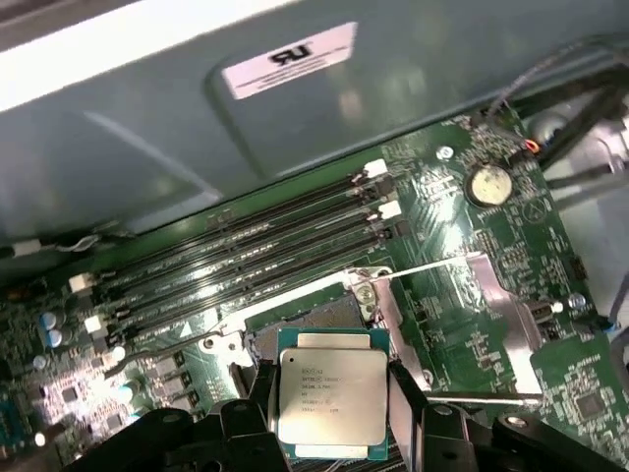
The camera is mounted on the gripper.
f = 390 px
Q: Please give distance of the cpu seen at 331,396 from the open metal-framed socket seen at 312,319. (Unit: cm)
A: ~5.0 centimeters
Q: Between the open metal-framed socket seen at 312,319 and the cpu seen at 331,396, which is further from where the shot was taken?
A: the open metal-framed socket
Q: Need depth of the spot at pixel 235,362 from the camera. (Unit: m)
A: ~0.193 meters
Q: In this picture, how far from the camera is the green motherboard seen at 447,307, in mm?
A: ~197 millimeters
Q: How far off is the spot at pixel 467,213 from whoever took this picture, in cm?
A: ~19.8 centimeters
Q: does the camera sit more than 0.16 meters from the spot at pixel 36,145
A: no
